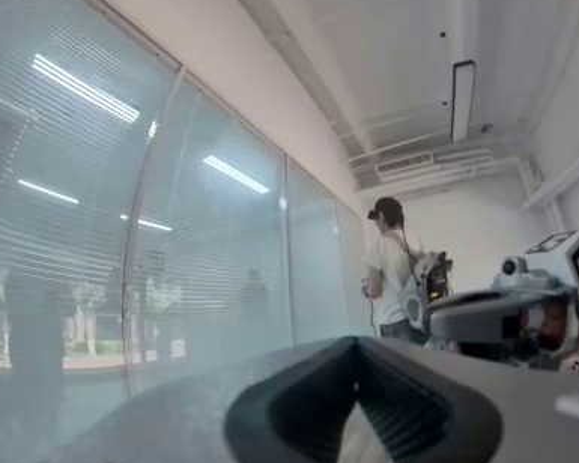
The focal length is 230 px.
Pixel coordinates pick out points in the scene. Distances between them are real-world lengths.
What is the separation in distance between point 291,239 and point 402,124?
8.106 ft

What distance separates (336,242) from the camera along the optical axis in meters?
2.410

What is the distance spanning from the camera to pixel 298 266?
1725 millimetres

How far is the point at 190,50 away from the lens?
3.810 ft

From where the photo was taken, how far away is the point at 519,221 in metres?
2.174

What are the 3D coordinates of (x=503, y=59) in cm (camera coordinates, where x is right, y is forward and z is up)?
(228.7, 143.5, 200.2)

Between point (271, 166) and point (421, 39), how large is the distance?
2.069 metres

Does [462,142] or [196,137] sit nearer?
[196,137]

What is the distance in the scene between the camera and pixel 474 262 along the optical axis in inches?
96.87

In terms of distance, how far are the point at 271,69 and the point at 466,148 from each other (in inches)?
115.91

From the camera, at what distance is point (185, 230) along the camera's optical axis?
1.036 m

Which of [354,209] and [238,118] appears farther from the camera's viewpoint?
[354,209]

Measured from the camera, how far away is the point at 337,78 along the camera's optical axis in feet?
7.295

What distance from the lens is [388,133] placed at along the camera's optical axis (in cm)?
296.5

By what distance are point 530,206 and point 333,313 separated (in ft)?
10.005

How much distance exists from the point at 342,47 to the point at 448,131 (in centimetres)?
204.4

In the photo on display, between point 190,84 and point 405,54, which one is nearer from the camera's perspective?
point 190,84

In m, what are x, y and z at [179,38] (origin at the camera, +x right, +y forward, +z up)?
(-0.717, 1.089, 1.127)

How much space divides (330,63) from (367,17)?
61.7 centimetres

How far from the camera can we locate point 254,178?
5.012 ft

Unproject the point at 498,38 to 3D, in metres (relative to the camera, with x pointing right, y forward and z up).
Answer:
(2.051, 1.255, 2.082)

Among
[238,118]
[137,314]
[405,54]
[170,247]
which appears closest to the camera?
[137,314]

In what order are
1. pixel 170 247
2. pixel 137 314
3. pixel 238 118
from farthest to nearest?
pixel 238 118 → pixel 170 247 → pixel 137 314
